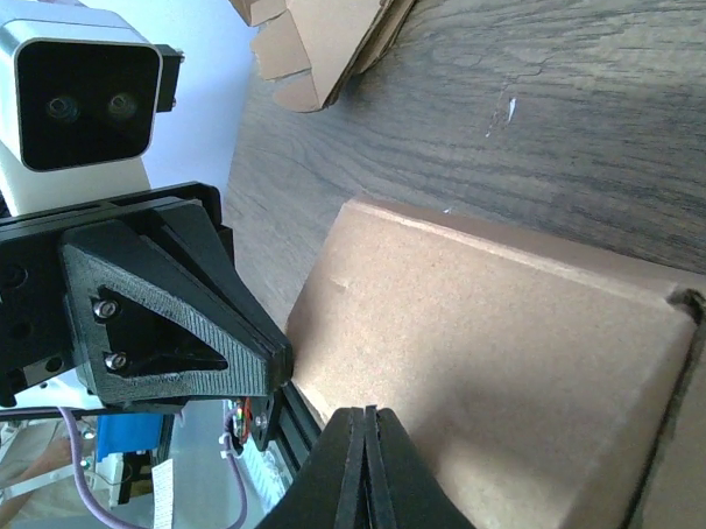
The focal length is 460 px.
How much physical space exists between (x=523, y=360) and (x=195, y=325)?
9.9 centimetres

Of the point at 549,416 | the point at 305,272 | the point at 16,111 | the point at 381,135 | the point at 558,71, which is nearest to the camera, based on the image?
the point at 549,416

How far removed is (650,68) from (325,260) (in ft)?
0.47

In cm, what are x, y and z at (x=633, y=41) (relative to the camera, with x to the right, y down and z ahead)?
(11.1, -8.8, 17.8)

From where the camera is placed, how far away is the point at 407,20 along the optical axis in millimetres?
315

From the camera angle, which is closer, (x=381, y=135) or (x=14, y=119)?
(x=14, y=119)

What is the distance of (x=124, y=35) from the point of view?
137 millimetres

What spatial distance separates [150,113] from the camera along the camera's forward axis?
15.6 centimetres

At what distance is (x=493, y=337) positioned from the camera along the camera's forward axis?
0.290 ft

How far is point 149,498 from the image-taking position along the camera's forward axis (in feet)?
4.32

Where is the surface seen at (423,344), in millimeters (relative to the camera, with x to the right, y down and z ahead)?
(16, 18, 103)

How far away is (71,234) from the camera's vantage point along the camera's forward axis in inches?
5.70

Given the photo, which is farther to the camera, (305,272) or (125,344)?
(305,272)

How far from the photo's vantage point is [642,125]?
17.2cm

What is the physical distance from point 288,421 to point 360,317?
32.3cm

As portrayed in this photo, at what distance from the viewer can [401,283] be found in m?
0.12

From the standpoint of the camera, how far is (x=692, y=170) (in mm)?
155

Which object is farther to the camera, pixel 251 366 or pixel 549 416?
pixel 251 366

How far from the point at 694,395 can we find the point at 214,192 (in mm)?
188

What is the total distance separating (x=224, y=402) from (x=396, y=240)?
20.43 inches

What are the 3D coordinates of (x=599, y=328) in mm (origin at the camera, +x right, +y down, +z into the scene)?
(40, 10, 73)

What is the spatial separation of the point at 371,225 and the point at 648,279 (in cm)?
7.7

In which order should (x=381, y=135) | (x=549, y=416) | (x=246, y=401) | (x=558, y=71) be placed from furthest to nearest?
1. (x=246, y=401)
2. (x=381, y=135)
3. (x=558, y=71)
4. (x=549, y=416)
